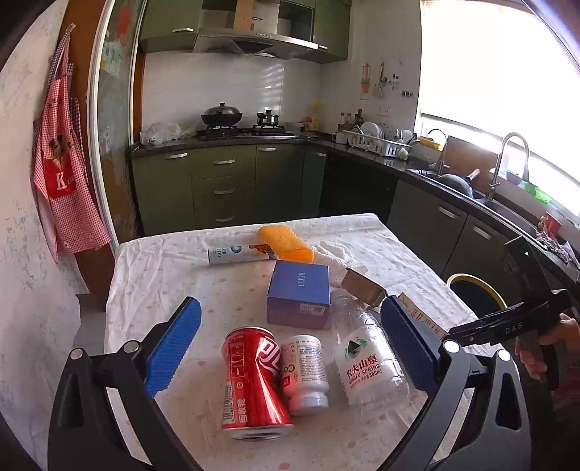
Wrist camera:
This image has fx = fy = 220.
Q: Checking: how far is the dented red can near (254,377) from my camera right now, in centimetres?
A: It's roughly 15.8 centimetres from the lens.
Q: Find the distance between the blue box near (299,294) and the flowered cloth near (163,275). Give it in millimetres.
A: 236 millimetres
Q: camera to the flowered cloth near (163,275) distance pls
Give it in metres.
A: 0.335 metres or so.
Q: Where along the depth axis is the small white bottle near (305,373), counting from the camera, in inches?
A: Approximately 7.2 inches.
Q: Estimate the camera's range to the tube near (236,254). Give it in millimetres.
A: I'd say 373 millimetres.
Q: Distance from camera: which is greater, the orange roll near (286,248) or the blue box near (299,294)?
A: The orange roll is the more distant one.
